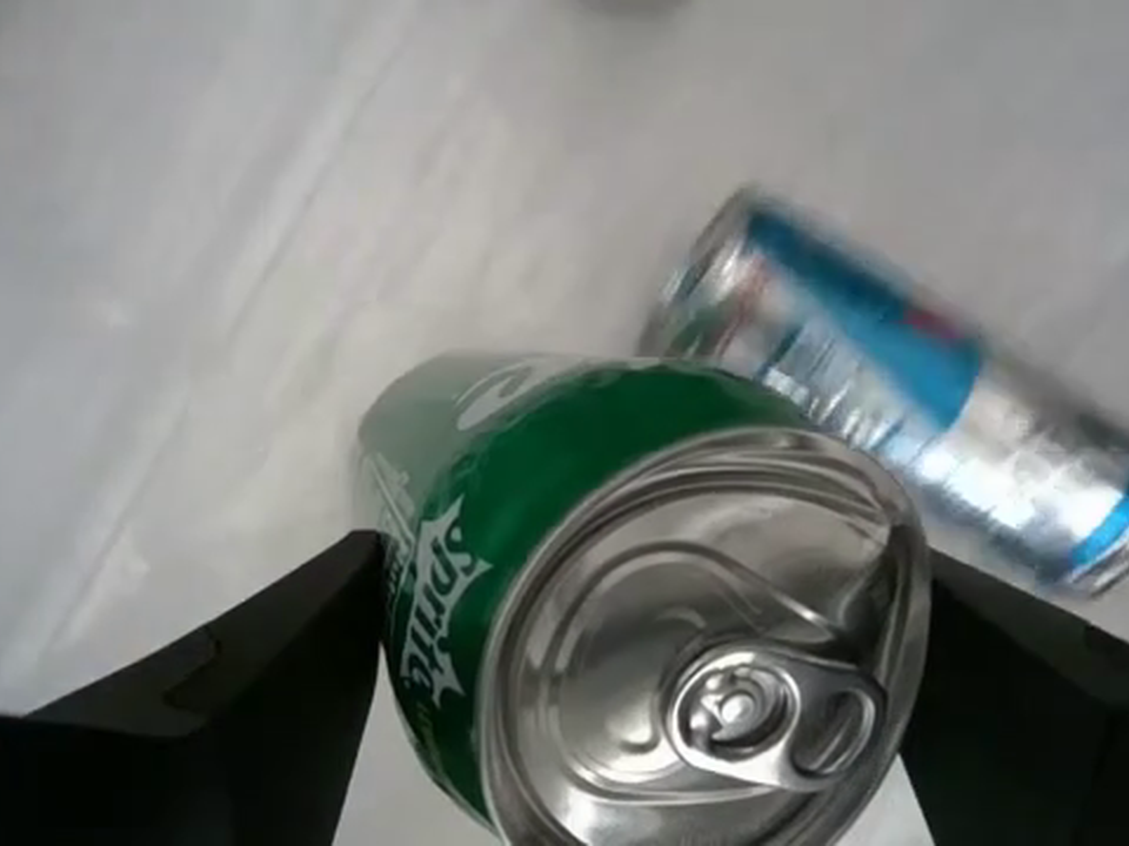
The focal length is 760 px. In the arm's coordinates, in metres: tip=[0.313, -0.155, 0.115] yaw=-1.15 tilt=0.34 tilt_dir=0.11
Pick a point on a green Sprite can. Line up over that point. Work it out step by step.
Green Sprite can: pixel (645, 635)
Where the gripper would land: (603, 563)
Offset right in the image ≈ -0.003 m
Offset up in the image ≈ -0.001 m
Image right, in the arm's axes = (cos(yaw), sin(yaw)) = (cos(-1.15), sin(-1.15)) = (0.408, -0.913)
Image up, in the arm's axes = (-sin(yaw), cos(yaw)) = (0.913, 0.408)
Move = offset right × image right + offset up × image up = -0.003 × (0.408, -0.913) + (-0.001) × (0.913, 0.408) = (-0.002, 0.002) m
Target = tip + move = (0.313, -0.155) + (-0.002, 0.002) = (0.311, -0.153) m
Length of the move = √((-0.002)² + 0.002²) = 0.003 m
Lined up to begin with (within 0.02 m)? 0.003 < 0.02, so yes
